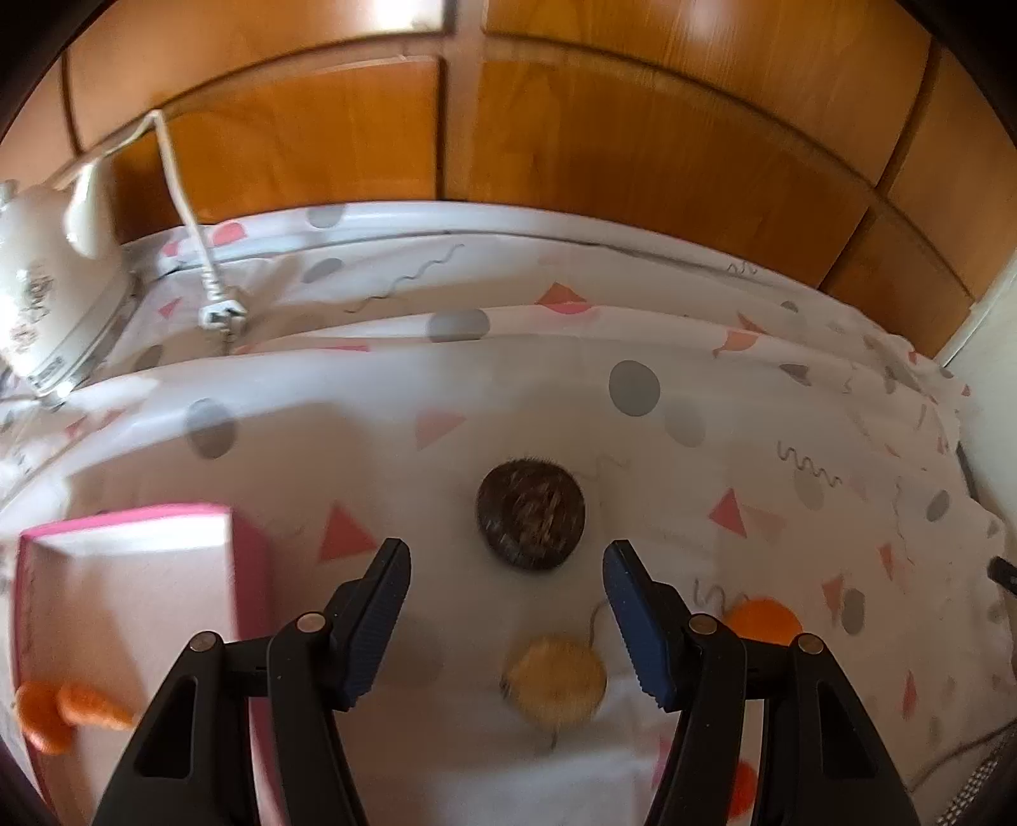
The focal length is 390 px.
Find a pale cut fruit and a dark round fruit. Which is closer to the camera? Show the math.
Pale cut fruit: pixel (555, 688), depth ≈ 11.0 cm
Dark round fruit: pixel (531, 513), depth ≈ 14.2 cm
Depths: 11.0 < 14.2
Answer: pale cut fruit
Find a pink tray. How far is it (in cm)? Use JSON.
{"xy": [245, 572], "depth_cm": 11.2}
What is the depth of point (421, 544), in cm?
15.2
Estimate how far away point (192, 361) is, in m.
0.150
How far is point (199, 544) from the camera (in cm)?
12.4
